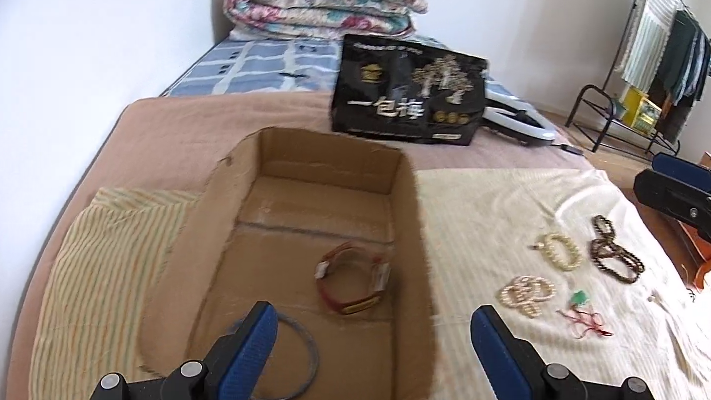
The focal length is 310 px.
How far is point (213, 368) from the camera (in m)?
0.07
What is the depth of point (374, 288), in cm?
23.7
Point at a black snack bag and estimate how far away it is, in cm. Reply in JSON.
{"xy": [410, 91], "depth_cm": 41.4}
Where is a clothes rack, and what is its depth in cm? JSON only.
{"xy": [606, 109], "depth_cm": 149.2}
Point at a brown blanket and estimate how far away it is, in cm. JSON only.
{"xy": [166, 143], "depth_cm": 36.4}
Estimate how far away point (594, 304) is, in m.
0.28
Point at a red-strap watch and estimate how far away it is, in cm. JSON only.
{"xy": [379, 273], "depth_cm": 24.9}
